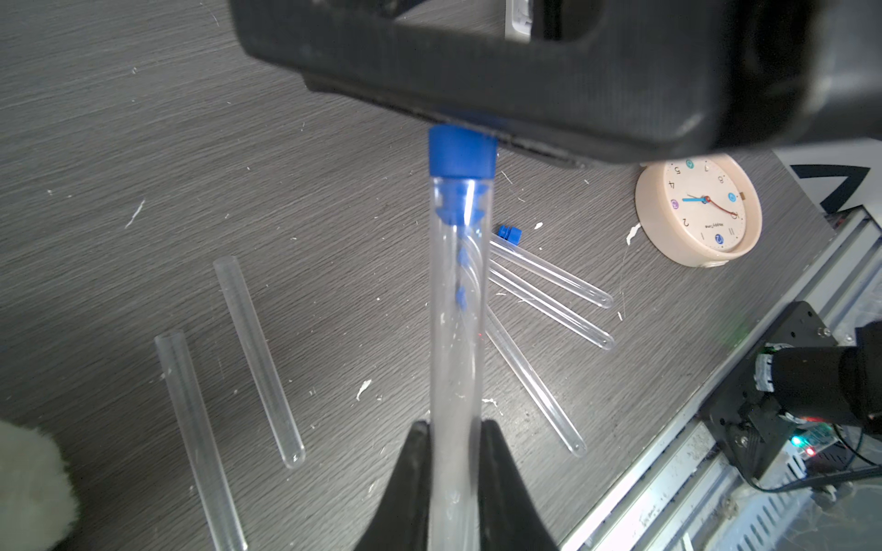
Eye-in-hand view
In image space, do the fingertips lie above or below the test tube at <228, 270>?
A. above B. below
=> B.
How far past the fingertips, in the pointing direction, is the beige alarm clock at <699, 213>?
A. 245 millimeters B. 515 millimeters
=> A.
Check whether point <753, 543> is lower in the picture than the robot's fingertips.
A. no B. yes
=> B.
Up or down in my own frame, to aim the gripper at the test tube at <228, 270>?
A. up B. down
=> B.
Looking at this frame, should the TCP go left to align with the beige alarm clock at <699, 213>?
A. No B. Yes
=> A.
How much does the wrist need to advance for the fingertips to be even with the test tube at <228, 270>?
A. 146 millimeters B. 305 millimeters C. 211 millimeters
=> A.
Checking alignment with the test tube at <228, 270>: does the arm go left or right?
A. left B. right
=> A.
